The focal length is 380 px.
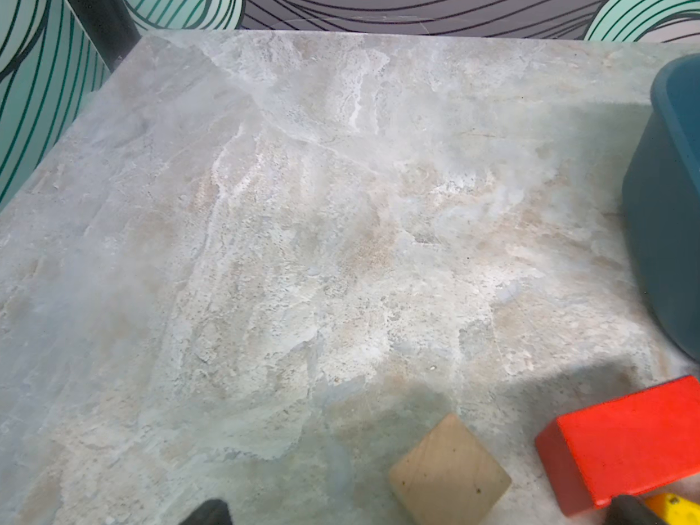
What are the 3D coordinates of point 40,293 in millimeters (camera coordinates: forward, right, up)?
(214, -146, -15)

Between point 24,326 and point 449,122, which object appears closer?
point 24,326

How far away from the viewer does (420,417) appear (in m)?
0.148

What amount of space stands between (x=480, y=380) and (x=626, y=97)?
0.246 m

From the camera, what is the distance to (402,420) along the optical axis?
14.9 cm

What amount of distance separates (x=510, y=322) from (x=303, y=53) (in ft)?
0.880

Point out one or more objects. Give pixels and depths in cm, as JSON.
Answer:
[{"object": "plain wooden cube", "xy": [449, 483], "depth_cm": 10.9}, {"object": "marble table", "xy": [247, 232], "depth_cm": 22.1}, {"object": "red block", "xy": [640, 440], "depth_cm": 10.5}]

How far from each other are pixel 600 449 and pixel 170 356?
176 millimetres

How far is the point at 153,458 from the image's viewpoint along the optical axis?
0.157m

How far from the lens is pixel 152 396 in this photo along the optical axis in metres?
0.172

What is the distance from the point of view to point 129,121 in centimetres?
29.4

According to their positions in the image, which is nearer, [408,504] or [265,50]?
[408,504]

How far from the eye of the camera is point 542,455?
0.128 metres

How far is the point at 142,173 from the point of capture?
26.0cm

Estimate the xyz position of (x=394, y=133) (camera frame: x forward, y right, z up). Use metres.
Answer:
(0.259, 0.031, 0.080)

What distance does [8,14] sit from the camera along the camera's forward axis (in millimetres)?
340

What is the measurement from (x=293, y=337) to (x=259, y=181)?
0.104 m

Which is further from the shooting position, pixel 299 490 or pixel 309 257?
pixel 309 257
